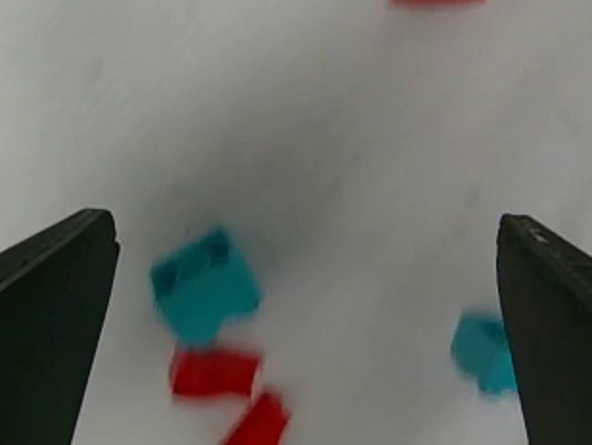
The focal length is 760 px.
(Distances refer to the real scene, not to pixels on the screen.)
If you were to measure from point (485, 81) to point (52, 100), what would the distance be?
15.7 cm

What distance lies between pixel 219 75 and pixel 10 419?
0.168 metres

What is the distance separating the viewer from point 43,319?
0.120m

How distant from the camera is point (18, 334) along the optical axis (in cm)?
11.1

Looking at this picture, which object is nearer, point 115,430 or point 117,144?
point 117,144

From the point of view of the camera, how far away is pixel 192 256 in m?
0.270

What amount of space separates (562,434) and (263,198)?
17.8 centimetres

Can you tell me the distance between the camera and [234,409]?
0.300m

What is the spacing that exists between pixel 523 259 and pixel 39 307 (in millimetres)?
79

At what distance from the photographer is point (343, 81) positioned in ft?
0.882

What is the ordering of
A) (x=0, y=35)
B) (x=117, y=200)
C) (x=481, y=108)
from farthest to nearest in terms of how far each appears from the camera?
(x=481, y=108)
(x=117, y=200)
(x=0, y=35)

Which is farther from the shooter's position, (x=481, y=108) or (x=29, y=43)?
(x=481, y=108)

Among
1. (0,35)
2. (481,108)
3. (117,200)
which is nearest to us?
(0,35)

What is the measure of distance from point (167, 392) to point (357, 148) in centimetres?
11.5

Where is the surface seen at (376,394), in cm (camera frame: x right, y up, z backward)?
(3.3, -6.9, -31.4)

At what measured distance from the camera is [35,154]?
25.1cm

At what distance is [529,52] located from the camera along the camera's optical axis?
0.284 meters

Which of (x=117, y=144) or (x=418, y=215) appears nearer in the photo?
(x=117, y=144)

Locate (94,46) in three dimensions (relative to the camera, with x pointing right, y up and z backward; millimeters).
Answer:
(-66, 58, -244)

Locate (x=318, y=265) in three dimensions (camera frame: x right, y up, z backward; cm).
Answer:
(0.9, -1.6, -28.9)

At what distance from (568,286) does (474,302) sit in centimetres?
21.2

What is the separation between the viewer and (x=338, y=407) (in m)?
0.312

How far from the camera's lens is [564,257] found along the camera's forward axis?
0.116 metres
